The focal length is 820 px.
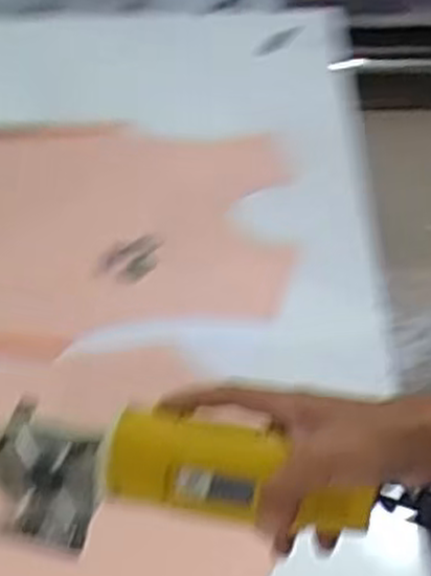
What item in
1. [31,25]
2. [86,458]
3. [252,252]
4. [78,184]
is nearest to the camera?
[86,458]

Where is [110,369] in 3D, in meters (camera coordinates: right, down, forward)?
(-0.120, 0.093, 0.945)

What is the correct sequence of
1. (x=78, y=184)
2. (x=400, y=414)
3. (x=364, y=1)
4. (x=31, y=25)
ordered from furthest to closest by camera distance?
(x=364, y=1), (x=31, y=25), (x=78, y=184), (x=400, y=414)

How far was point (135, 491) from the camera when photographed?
1.684ft

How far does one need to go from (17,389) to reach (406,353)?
1282 millimetres

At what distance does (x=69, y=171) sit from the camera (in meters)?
1.419

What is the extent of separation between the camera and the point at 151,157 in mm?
1517

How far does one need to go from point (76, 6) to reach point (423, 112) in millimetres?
1370

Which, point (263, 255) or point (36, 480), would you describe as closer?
point (36, 480)

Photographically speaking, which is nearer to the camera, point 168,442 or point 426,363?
point 168,442

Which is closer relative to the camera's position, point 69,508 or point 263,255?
point 69,508

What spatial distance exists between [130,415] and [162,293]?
1.797ft

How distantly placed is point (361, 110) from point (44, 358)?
1.847 meters

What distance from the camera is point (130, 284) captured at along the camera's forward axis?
1.052 m

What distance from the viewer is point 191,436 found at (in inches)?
20.52

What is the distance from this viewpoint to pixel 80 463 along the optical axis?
1.695 feet

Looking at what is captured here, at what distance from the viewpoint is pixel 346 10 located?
2783 mm

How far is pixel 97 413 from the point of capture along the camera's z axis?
3.123 ft

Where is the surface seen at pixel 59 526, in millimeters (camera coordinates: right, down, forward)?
(-98, 150, 520)

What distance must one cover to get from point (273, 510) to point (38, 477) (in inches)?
5.83

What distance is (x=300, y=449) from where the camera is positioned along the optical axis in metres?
0.479

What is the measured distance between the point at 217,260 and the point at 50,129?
0.453m

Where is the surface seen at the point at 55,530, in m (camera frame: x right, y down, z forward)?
(-0.100, 0.153, 0.520)
